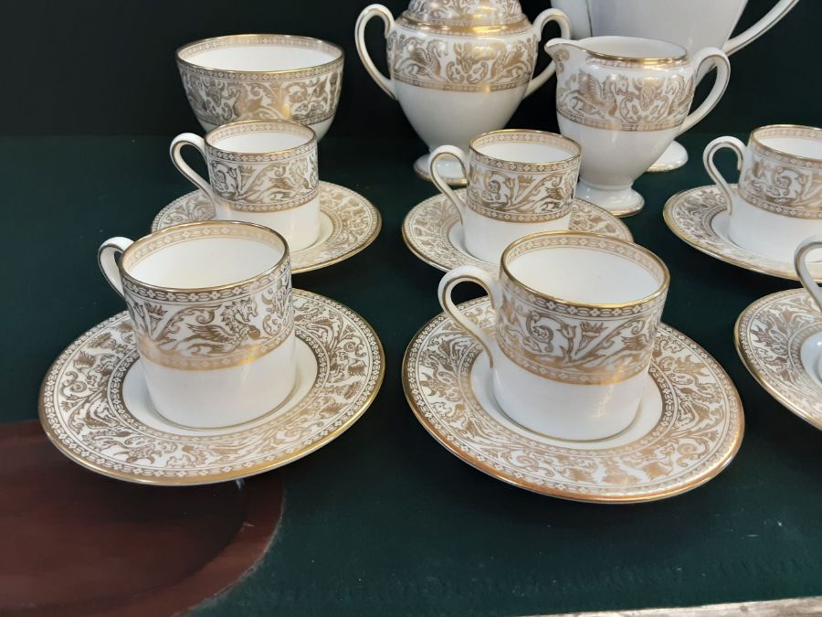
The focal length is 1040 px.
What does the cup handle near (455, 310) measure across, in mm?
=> 22 millimeters
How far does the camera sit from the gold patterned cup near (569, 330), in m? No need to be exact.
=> 0.33 meters
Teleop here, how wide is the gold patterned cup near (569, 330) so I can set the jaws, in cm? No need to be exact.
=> 6 centimeters
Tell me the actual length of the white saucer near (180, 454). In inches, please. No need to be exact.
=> 5 inches
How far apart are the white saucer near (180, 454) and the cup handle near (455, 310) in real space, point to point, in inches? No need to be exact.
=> 4 inches
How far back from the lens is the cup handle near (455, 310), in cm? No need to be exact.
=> 37 centimeters
